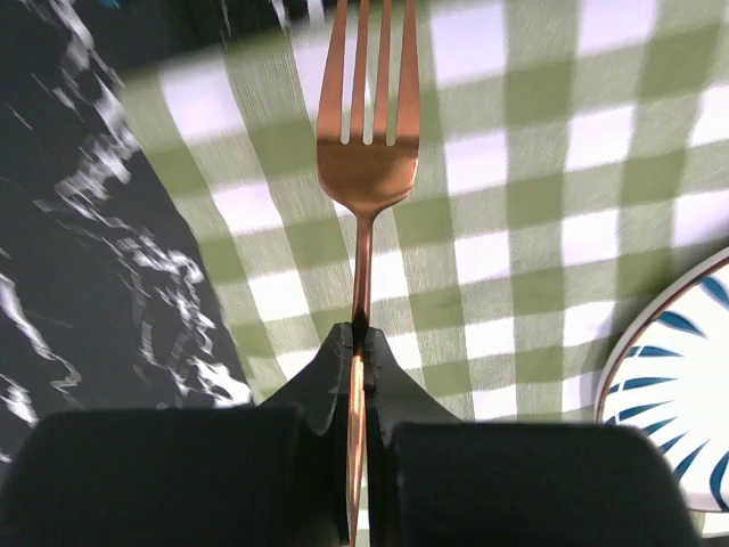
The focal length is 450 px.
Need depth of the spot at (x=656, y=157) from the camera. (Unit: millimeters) 187
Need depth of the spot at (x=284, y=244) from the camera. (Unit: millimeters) 208
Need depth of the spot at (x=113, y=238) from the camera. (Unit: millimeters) 211
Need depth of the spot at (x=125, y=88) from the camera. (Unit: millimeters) 165
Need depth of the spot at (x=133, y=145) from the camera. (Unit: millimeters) 190
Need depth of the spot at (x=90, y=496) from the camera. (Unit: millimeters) 30
